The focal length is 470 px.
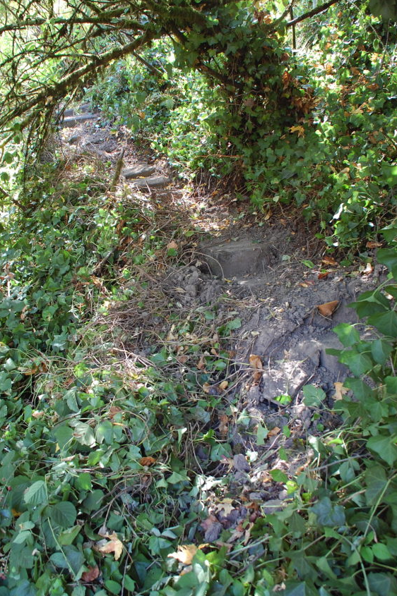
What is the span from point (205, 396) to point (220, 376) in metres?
0.19

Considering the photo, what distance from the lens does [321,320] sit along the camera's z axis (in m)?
2.87

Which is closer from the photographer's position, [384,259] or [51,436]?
[384,259]

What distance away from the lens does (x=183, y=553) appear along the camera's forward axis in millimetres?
2050

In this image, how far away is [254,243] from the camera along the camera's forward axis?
372 cm

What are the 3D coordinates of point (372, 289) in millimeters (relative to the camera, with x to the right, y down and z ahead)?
(1039, -50, 2821)

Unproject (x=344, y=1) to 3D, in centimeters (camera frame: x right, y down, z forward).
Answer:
(152, -310, 495)

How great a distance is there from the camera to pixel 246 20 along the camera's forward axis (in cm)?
358

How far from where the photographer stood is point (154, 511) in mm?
2311

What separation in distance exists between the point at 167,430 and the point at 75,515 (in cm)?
64

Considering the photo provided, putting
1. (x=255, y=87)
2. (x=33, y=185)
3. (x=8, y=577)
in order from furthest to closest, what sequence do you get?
(x=33, y=185), (x=255, y=87), (x=8, y=577)

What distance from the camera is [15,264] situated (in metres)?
3.93

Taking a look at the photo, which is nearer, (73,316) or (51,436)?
(51,436)

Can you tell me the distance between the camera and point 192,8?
342 centimetres

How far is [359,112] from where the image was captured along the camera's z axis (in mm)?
3689

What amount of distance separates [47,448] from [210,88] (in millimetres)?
3159

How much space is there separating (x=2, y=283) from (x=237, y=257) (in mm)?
1923

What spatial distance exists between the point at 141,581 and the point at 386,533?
1.10 m

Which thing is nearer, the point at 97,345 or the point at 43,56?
the point at 97,345

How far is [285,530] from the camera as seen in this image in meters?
1.89

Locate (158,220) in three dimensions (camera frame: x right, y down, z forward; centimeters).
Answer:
(-35, -68, 413)

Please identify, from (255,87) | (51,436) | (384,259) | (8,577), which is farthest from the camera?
(255,87)

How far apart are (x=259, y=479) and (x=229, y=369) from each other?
0.75 meters
